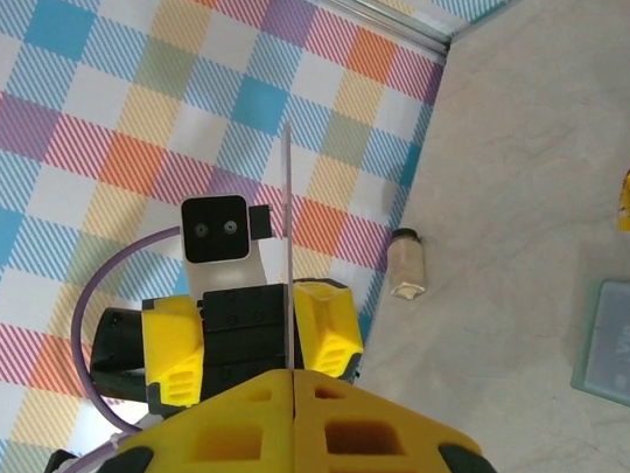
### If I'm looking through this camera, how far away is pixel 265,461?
around 62 mm

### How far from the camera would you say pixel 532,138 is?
around 585 mm

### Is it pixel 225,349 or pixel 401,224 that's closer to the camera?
pixel 225,349

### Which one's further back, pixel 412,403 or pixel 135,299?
pixel 135,299

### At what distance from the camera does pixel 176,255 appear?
around 776 mm

